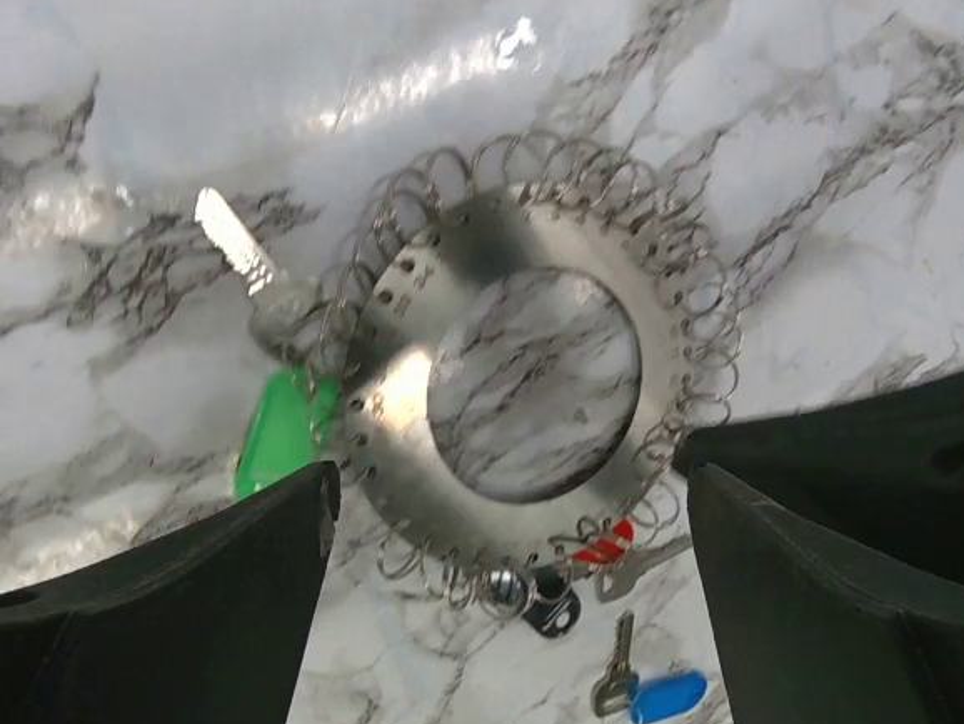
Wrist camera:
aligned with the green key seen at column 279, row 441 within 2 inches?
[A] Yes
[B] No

B

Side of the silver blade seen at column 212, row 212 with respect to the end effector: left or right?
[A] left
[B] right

A

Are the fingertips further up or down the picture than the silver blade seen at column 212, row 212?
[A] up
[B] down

B

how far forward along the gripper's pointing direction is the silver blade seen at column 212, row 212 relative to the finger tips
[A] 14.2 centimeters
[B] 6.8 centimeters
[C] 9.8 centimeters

B

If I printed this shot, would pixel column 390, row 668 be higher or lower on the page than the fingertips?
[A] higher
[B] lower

B

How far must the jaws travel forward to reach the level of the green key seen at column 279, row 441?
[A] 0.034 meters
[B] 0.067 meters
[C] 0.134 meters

A

